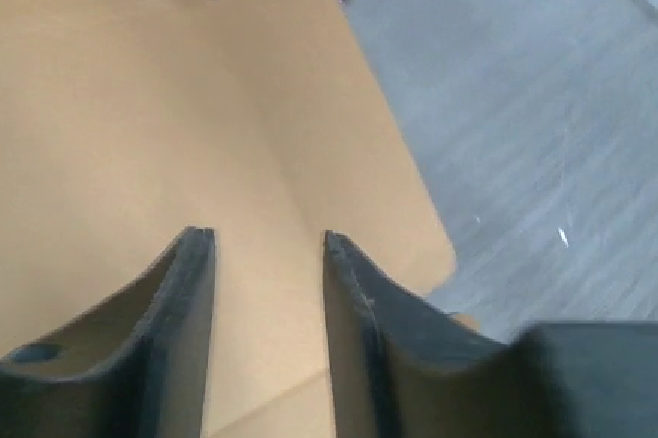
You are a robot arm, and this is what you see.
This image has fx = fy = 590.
the cardboard at (35, 99) L-R distance from jaws: left by 4.1 in
